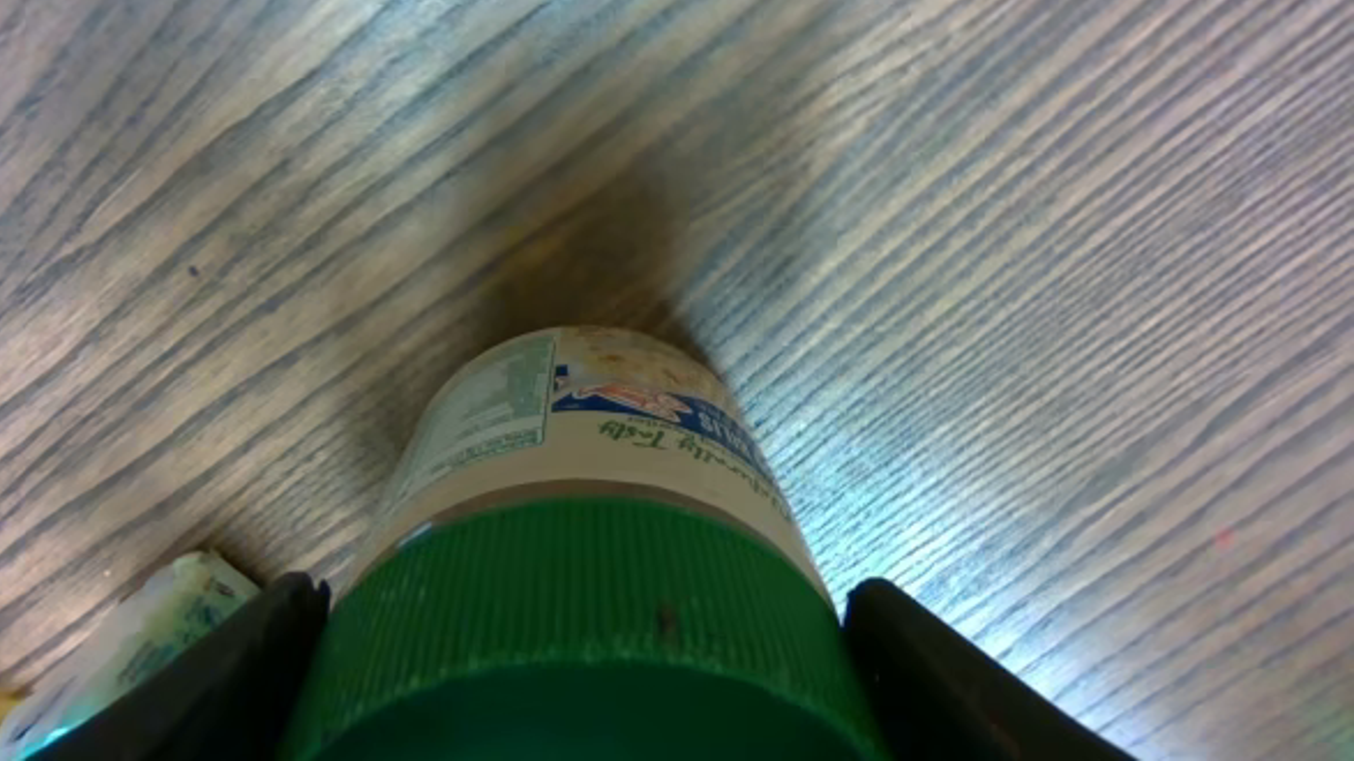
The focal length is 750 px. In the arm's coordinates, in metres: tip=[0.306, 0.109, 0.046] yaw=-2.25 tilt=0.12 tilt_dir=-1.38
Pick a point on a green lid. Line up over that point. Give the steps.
Green lid: pixel (577, 626)
Going straight down, the gripper lands at: (589, 430)
Error right in the picture: about -0.006 m
Error up in the picture: about 0.021 m, ignoring height (the point only appears below the landing spot because of the viewpoint)
Picture right, in the arm's axes = (cos(yaw), sin(yaw)) = (cos(-2.25), sin(-2.25)) = (-0.628, -0.778)
Picture up, in the arm's axes = (-sin(yaw), cos(yaw)) = (0.778, -0.628)
Move = error right * picture right + error up * picture up = -0.006 * (-0.628, -0.778) + 0.021 * (0.778, -0.628) = (0.020, -0.009) m
Goal = tip + move = (0.306, 0.109) + (0.020, -0.009) = (0.326, 0.100) m
Distance to move = sqrt(0.020^2 + (-0.009)^2) = 0.022 m
Lined up before the move (within 0.02 m)? 0.022 >= 0.02, so no
